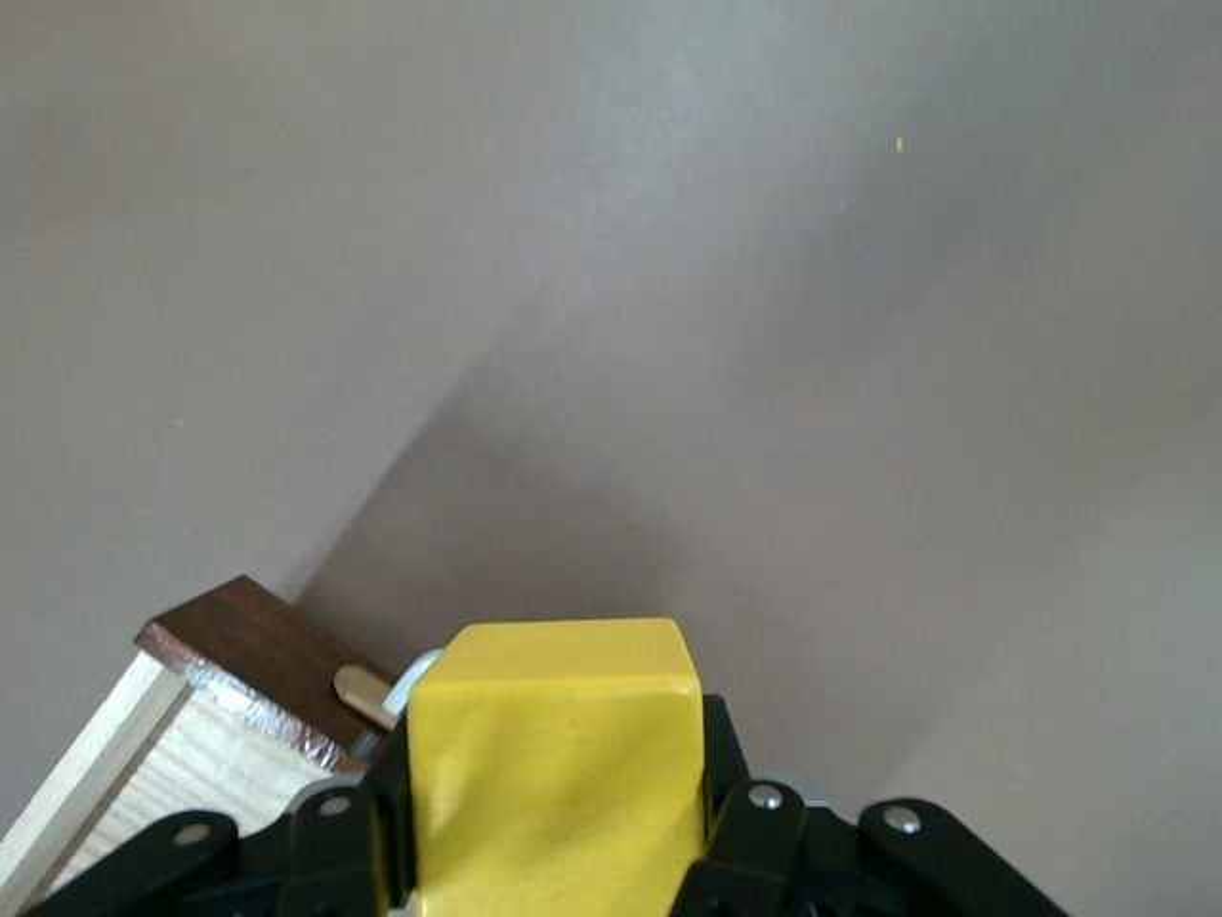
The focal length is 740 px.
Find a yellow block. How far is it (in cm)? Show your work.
Pixel: (558, 740)
Endpoints: (411, 767), (701, 767)
Size in pixels = 701 - 411 = 290 px
Physical size ~ 5.0 cm
Distance = focal length * physical size / size in pixels = 740 * 5.0 / 290 = 12.8 cm
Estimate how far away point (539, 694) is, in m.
0.126
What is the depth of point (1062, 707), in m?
0.455
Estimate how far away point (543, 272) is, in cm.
40.9
